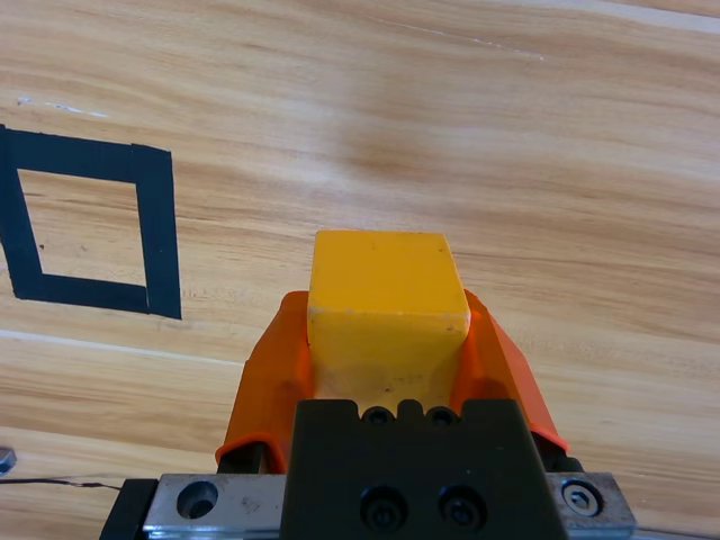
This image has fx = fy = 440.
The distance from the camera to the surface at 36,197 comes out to 9.2 inches.
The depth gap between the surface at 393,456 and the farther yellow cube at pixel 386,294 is 2.0 inches.
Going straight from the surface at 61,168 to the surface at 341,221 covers 5.8 inches.
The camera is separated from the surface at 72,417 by 12.3 inches.
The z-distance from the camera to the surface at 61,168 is 8.8 inches.
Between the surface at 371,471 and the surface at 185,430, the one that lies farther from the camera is the surface at 185,430.
